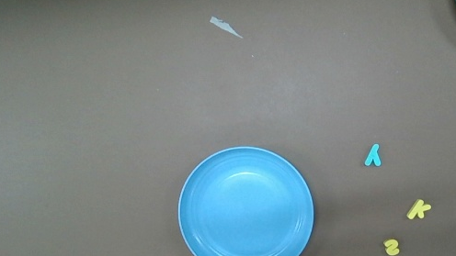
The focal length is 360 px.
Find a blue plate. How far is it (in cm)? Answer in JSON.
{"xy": [245, 201], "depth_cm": 53.6}
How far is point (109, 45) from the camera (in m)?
0.53
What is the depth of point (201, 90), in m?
0.53
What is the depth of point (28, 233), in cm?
55.4
